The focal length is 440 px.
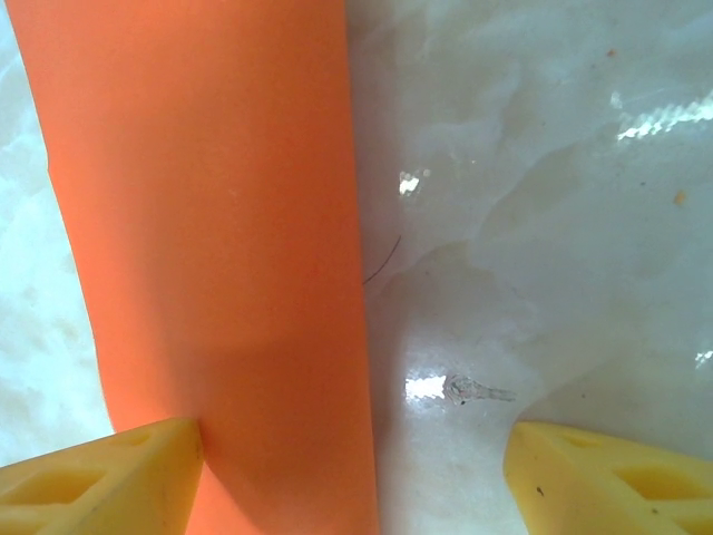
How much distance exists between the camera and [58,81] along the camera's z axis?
0.276 feet

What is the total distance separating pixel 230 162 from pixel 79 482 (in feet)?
0.191

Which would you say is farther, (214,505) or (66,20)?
(214,505)

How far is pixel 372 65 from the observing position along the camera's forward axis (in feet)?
0.256

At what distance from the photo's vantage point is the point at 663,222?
7.1cm

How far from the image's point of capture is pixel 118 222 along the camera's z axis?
8.7cm

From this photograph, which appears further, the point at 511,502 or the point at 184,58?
the point at 511,502

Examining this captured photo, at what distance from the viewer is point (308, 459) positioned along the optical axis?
0.090 m

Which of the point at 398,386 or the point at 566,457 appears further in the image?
the point at 398,386

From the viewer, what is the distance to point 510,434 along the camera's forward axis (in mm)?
91

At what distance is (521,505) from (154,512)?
0.234 ft

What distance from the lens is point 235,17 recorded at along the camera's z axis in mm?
70

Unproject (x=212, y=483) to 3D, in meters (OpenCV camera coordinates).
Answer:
(-0.033, 0.048, 0.098)

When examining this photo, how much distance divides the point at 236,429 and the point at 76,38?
0.081 metres

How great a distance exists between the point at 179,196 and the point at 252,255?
1.8 cm

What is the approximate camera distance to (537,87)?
7.1 cm

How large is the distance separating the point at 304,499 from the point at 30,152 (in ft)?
0.353

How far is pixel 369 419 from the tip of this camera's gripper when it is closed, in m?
0.004

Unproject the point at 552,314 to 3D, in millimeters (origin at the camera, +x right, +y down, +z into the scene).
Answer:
(36, 8, 81)

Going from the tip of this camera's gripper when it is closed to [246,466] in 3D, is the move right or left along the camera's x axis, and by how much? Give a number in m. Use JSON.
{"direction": "left", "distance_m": 0.024}

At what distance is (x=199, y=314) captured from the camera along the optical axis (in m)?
0.085

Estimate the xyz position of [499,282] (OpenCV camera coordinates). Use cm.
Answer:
(2.7, 0.2, 8.2)

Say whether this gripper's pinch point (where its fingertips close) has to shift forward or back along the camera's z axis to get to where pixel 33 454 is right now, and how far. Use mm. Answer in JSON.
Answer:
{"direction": "forward", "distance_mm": 53}

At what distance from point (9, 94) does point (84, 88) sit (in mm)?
42

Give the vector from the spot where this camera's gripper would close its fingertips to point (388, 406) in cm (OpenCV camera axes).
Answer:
(0.6, -0.6, 0.4)
